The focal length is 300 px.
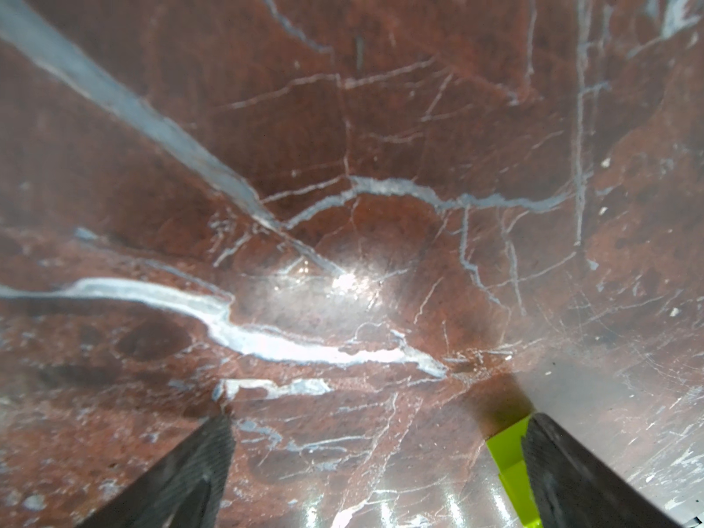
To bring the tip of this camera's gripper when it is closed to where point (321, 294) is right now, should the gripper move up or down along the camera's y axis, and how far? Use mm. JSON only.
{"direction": "up", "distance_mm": 43}

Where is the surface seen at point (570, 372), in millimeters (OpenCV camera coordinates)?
(105, 49, 133)

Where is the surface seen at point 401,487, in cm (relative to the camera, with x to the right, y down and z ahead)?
(2.7, 11.4, 15.9)

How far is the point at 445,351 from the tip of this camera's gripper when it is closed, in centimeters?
3.5

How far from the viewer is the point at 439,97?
64 mm

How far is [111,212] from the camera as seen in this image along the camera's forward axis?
0.07 metres

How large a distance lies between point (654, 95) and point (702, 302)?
0.12 metres

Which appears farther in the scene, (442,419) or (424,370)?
(442,419)

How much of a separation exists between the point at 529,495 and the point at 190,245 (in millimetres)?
162

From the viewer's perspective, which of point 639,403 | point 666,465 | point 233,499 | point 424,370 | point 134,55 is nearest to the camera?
point 134,55

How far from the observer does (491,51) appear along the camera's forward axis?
61 mm

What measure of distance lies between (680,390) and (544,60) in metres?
0.23

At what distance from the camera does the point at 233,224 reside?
0.07m

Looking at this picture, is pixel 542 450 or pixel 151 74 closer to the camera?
pixel 151 74

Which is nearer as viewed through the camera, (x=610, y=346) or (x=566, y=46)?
(x=566, y=46)

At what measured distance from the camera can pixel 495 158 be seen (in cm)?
7.3

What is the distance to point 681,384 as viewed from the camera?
168 mm

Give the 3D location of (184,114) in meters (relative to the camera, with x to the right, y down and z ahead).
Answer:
(-0.031, -0.026, 0.059)

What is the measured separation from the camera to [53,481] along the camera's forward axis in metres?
0.10

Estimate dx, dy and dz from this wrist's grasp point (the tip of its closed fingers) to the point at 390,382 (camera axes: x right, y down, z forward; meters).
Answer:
(0.006, -0.009, 0.017)

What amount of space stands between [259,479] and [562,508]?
11.1 cm

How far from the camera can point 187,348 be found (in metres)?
0.09

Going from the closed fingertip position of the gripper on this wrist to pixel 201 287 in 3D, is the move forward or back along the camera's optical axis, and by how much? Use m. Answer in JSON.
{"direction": "back", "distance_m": 0.017}

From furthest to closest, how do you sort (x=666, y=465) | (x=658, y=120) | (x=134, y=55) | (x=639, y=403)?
(x=666, y=465) → (x=639, y=403) → (x=658, y=120) → (x=134, y=55)

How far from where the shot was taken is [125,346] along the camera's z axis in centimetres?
8.3

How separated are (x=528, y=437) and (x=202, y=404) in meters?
0.10

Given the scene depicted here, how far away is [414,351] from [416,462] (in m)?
0.08
